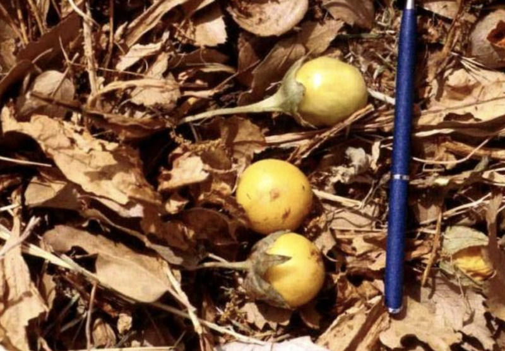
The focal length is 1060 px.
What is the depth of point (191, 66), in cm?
43.2
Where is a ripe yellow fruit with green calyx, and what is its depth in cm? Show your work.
Pixel: (309, 94)
Opposite edges: (179, 120), (365, 84)
Size in the image = √((365 − 179)² + (120 − 84)²) = 189 px
Actual size ≈ 7.6 cm
Distance = focal length × actual size ÷ size in the image = 1060 × 7.6 ÷ 189 = 42.6 cm
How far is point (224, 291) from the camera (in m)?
0.437
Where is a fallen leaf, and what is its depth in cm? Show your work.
Pixel: (115, 263)
Opposite edges: (49, 230), (166, 290)
Size in the image = √((166 − 49)² + (290 − 230)²) = 131 px
Actual size ≈ 5.1 cm
Distance = focal length × actual size ÷ size in the image = 1060 × 5.1 ÷ 131 = 41.3 cm
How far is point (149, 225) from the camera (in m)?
0.407
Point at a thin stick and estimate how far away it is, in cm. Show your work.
Pixel: (433, 249)
Opposite edges: (424, 285), (440, 205)
Size in the image = √((440 − 424)² + (285 − 205)²) = 82 px
Actual size ≈ 3.4 cm
Distance = focal length × actual size ÷ size in the image = 1060 × 3.4 ÷ 82 = 44.0 cm
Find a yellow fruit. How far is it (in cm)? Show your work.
Pixel: (274, 196)
Opposite edges: (246, 168), (301, 222)
Size in the image = √((301 − 246)² + (222 − 168)²) = 77 px
Actual size ≈ 3.0 cm
Distance = focal length × actual size ÷ size in the image = 1060 × 3.0 ÷ 77 = 41.3 cm
